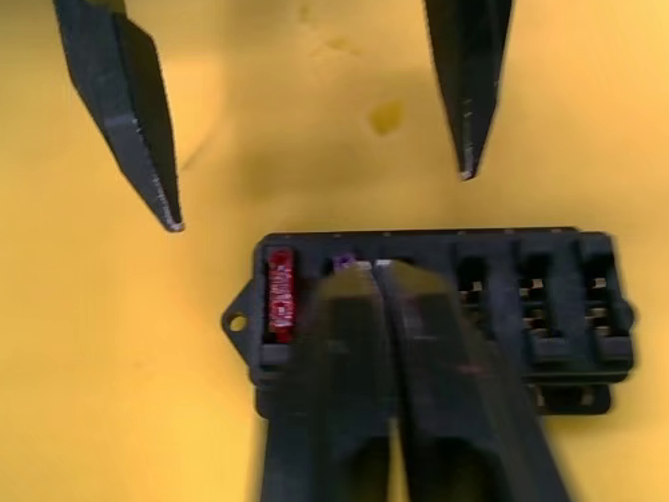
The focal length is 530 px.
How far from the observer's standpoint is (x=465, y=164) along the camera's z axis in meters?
0.123

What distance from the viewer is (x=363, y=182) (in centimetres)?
16.0

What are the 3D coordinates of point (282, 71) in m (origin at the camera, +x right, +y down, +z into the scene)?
(-0.018, -0.062, 0.175)

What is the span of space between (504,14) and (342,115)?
0.215 feet

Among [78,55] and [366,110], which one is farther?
[366,110]

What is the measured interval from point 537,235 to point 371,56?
0.286ft

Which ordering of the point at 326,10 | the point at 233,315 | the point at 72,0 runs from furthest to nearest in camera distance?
the point at 326,10 → the point at 233,315 → the point at 72,0

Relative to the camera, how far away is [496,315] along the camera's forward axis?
12.2 centimetres

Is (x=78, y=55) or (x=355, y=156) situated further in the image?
(x=355, y=156)

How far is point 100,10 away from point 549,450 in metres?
0.119

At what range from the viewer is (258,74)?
0.176m

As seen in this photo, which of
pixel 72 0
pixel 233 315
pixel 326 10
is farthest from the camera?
pixel 326 10

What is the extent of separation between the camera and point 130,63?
4.45 inches

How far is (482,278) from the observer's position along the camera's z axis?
0.127 metres

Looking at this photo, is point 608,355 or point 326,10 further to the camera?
point 326,10

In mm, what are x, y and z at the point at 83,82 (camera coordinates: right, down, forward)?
(-56, -38, 112)

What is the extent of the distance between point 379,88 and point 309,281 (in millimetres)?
78

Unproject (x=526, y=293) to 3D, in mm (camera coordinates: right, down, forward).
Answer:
(46, 10, 125)

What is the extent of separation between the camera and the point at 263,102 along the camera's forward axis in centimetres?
17.2

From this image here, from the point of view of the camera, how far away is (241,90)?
0.174m

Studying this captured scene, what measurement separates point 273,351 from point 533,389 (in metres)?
0.064

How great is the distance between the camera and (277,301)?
0.407 feet

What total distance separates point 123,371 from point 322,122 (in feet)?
0.317
